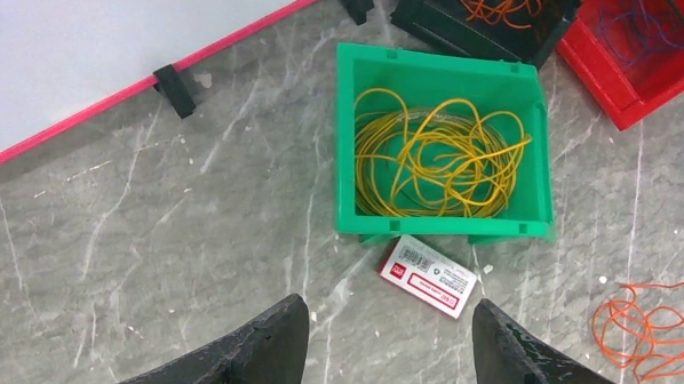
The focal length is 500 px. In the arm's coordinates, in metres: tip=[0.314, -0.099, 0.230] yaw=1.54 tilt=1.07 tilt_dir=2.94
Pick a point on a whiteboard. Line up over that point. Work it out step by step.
Whiteboard: at (52, 39)
Spot straight below the gripper: (310, 315)
Offset right in the picture ≈ -0.163 m
Offset up in the picture ≈ 0.156 m
Picture right, in the arm's axes = (cos(yaw), sin(yaw)) = (cos(1.54), sin(1.54)) = (0.031, 1.000)
Picture up, in the arm's axes = (-sin(yaw), cos(yaw)) = (-1.000, 0.031)
Move = offset right × picture right + offset up × picture up = -0.163 × (0.031, 1.000) + 0.156 × (-1.000, 0.031) = (-0.161, -0.158) m
Goal = tip + move = (0.314, -0.099) + (-0.161, -0.158) = (0.153, -0.257) m
Length of the move = √((-0.161)² + (-0.158)²) = 0.226 m
Lined up already (within 0.02 m)? 0.226 ≥ 0.02, so no
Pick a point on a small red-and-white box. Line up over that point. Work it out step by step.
Small red-and-white box: at (419, 270)
Spot straight below the gripper: (310, 315)
Offset right in the picture ≈ 0.077 m
Offset up in the picture ≈ 0.034 m
Picture right, in the arm's axes = (cos(yaw), sin(yaw)) = (cos(1.54), sin(1.54)) = (0.031, 1.000)
Picture up, in the arm's axes = (-sin(yaw), cos(yaw)) = (-1.000, 0.031)
Move = offset right × picture right + offset up × picture up = 0.077 × (0.031, 1.000) + 0.034 × (-1.000, 0.031) = (-0.032, 0.078) m
Goal = tip + move = (0.314, -0.099) + (-0.032, 0.078) = (0.282, -0.021) m
Length of the move = √((-0.032)² + 0.078²) = 0.084 m
Lined up already (within 0.02 m)? 0.084 ≥ 0.02, so no
